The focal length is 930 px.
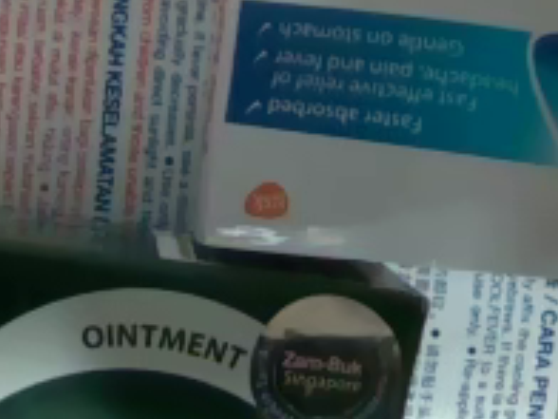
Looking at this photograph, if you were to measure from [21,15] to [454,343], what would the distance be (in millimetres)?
77

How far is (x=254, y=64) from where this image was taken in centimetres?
10.8

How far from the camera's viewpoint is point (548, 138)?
0.367ft

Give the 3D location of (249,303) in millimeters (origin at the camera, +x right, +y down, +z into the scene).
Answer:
(-4, 11, 110)

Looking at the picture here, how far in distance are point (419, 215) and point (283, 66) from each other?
0.94 inches

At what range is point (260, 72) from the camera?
0.11 m

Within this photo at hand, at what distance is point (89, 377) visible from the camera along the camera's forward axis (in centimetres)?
10.8

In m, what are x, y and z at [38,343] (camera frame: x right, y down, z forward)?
(-0.028, 0.016, 0.106)

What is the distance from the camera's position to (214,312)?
10.9 cm

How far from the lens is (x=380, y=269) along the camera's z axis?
4.60 inches

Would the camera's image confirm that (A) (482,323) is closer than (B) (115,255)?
No

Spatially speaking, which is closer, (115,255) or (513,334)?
(115,255)

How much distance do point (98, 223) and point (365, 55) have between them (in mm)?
44

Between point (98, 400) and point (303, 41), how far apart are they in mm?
48

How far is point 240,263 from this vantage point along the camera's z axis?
0.11m

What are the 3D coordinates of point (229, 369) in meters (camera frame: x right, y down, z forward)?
(-0.006, 0.019, 0.111)

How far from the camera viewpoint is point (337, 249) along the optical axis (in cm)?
11.3

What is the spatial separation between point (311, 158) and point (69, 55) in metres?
0.04

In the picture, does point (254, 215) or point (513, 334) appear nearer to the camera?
point (254, 215)

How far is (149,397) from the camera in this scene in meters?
0.11

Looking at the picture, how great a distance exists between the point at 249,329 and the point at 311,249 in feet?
0.04
